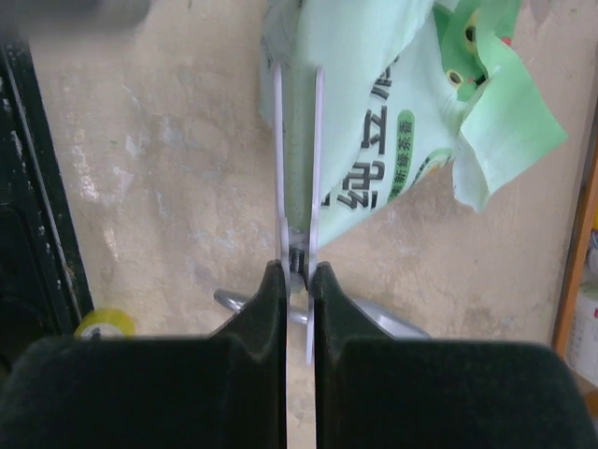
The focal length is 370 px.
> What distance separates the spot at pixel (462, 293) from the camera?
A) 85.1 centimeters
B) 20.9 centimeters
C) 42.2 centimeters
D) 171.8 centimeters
C) 42.2 centimeters
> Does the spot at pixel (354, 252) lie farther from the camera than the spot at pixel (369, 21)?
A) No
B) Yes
B) Yes
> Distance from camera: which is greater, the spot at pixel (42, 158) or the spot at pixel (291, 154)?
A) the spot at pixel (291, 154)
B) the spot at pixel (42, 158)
B) the spot at pixel (42, 158)
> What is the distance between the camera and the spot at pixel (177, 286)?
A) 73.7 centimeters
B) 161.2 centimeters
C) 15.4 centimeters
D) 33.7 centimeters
D) 33.7 centimeters
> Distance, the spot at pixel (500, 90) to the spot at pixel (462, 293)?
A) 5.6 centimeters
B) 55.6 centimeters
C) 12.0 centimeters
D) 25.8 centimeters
D) 25.8 centimeters
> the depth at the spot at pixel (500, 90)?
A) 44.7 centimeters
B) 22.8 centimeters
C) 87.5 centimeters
B) 22.8 centimeters
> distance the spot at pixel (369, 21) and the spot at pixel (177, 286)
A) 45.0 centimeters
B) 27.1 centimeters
B) 27.1 centimeters
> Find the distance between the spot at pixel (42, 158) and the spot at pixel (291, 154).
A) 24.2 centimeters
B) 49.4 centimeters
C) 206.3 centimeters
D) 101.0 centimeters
A) 24.2 centimeters
